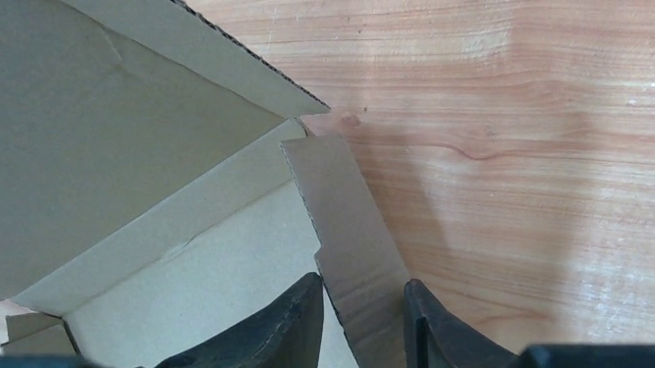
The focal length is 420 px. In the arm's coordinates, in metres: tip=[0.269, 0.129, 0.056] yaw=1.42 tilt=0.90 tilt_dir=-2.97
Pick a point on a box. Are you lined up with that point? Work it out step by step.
Box: pixel (141, 235)
Spot straight below the gripper: (362, 283)
Error right in the image ~ -0.123 m
Error up in the image ~ 0.017 m
Image right, in the arm's axes = (cos(yaw), sin(yaw)) = (cos(1.42), sin(1.42)) = (0.150, 0.989)
Image up, in the arm's axes = (-sin(yaw), cos(yaw)) = (-0.989, 0.150)
Move = error right * image right + error up * image up = -0.123 * (0.150, 0.989) + 0.017 * (-0.989, 0.150) = (-0.035, -0.119) m
New position = tip + move = (0.269, 0.129) + (-0.035, -0.119) = (0.234, 0.010) m
Length of the move = sqrt((-0.035)**2 + (-0.119)**2) = 0.124 m
Lined up (within 0.02 m)? 0.124 >= 0.02, so no
